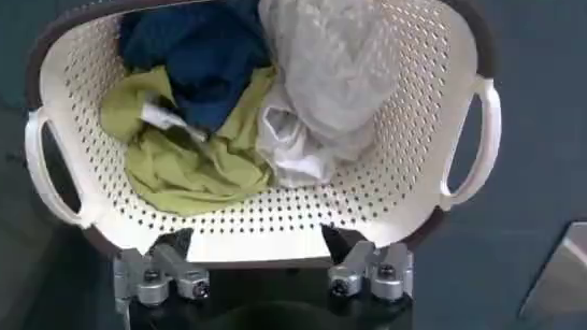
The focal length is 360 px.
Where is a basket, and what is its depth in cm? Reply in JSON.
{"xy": [381, 198], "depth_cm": 44.5}
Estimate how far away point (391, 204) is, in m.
0.429
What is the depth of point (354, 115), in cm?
42.7
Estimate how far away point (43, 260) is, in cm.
42.9
